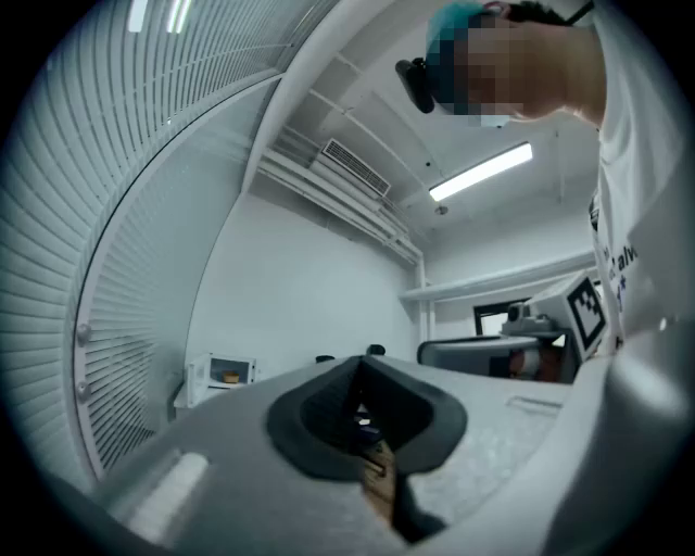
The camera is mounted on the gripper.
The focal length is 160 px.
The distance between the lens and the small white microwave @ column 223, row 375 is 4.1 ft.
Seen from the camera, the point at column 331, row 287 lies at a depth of 8.2 ft.
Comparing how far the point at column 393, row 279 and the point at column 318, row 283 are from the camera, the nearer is the point at column 318, row 283.
